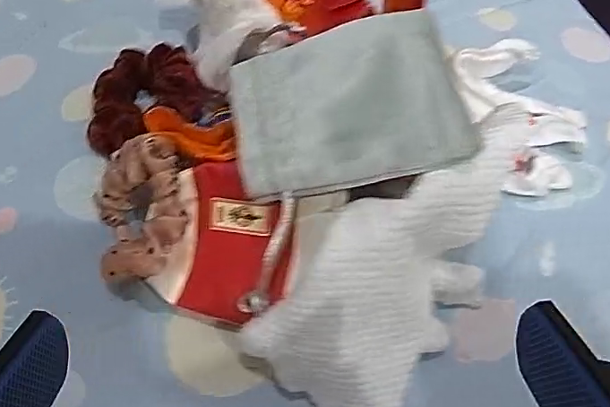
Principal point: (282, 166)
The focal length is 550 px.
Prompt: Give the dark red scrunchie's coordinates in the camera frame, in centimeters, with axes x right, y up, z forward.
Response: -7.3, 4.3, 31.5

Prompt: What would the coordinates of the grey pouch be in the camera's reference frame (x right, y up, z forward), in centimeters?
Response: 3.0, 1.8, 22.0

